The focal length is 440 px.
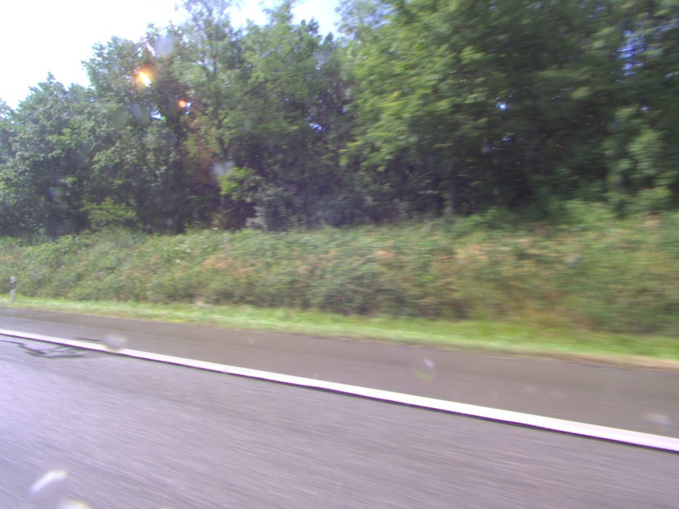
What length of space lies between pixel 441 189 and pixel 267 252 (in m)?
7.56

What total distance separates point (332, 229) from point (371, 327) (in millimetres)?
7875

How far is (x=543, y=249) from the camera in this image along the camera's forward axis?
37.5 feet

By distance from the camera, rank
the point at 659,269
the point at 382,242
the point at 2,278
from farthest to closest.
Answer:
the point at 2,278, the point at 382,242, the point at 659,269

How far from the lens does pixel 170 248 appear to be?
20.4m

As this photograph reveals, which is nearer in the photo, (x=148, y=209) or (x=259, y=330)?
(x=259, y=330)

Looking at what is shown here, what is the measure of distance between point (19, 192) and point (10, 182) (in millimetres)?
1327

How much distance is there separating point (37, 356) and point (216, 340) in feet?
9.53

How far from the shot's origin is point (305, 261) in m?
14.3

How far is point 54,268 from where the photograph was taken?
71.8 feet

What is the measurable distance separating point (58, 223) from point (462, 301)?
29738 millimetres

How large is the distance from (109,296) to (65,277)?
3824mm

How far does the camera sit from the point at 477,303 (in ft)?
35.0

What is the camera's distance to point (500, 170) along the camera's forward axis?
16499 mm

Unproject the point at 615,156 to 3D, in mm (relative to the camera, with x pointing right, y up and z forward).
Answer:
(7669, 2622, 12539)

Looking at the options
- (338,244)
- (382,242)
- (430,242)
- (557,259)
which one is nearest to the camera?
(557,259)

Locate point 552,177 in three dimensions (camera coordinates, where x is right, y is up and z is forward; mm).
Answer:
(6970, 2419, 14662)

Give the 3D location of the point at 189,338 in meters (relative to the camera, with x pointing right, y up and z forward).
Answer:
(-3.03, -1.63, 8.85)

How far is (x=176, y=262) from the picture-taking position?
705 inches

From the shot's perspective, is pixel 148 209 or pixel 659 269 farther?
pixel 148 209

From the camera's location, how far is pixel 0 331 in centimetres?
969

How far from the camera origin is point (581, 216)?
41.2ft

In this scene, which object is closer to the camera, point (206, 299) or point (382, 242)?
point (382, 242)
